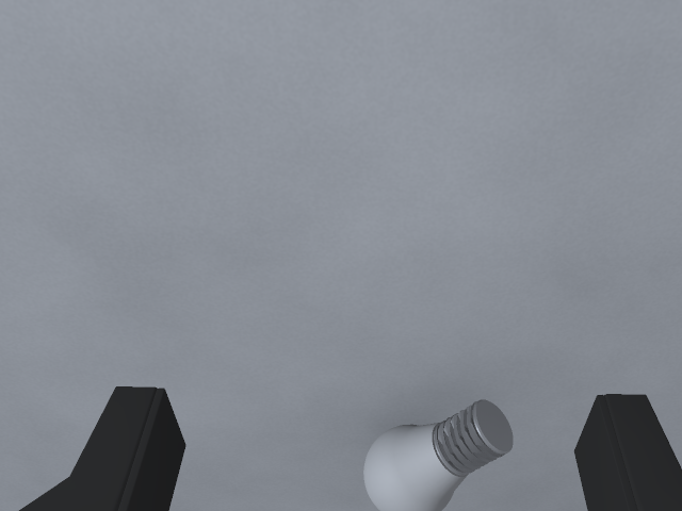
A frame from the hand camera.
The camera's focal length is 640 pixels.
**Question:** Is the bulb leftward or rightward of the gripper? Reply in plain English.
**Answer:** Right, judging by the image.

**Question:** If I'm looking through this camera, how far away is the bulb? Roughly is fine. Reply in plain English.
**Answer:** 15 cm.

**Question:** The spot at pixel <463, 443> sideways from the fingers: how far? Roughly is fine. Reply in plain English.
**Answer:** Maybe 2 cm to the right.

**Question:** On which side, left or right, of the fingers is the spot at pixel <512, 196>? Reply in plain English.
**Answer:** Going by the photo, right.

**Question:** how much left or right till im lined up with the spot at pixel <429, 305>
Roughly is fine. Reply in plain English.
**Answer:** Roughly 1 cm to the right for the spot at pixel <429, 305>.

